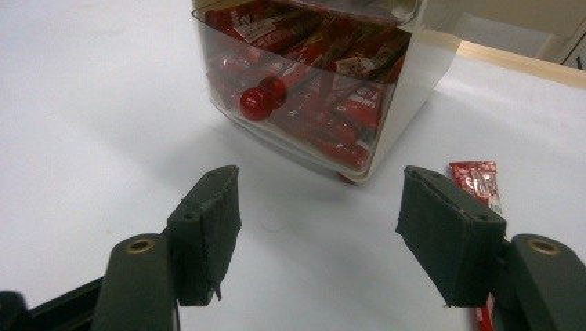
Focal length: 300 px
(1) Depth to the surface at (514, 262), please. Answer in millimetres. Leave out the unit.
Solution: 62
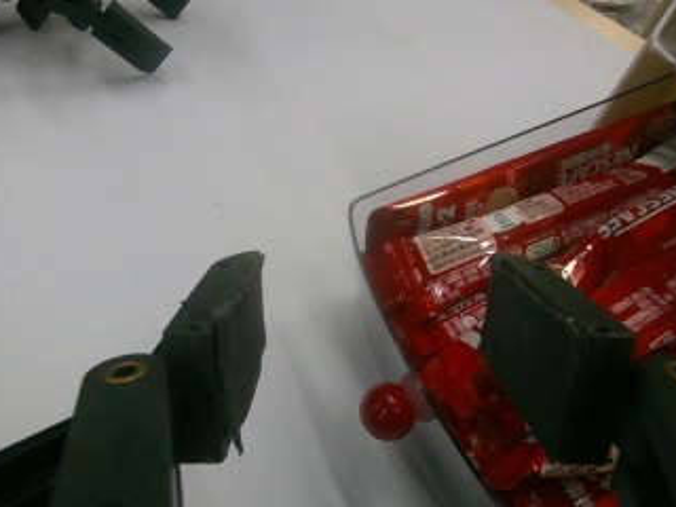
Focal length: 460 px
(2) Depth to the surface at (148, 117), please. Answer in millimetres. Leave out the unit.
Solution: 267
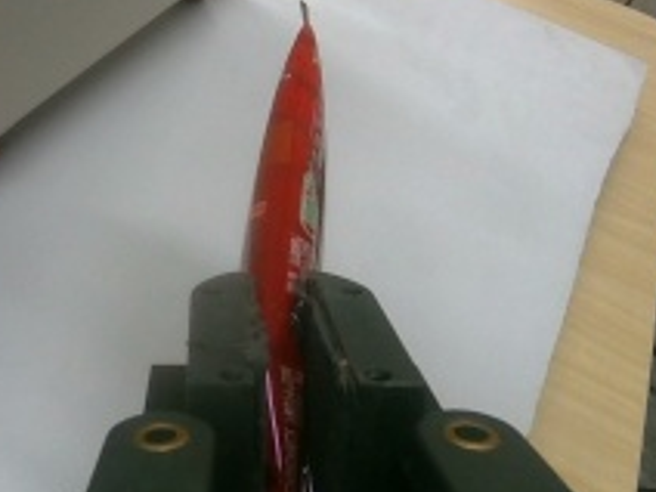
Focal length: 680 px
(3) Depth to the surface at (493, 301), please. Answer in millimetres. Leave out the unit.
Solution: 213
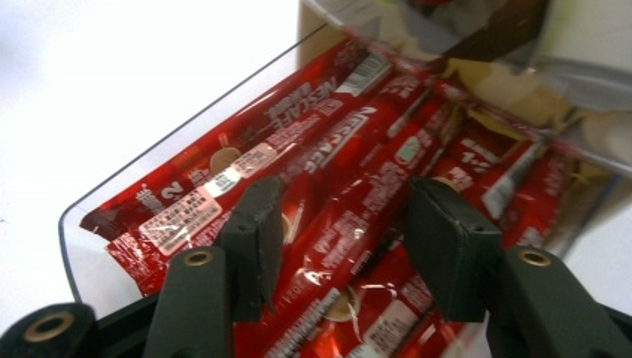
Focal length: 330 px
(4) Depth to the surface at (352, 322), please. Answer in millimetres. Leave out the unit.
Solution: 96
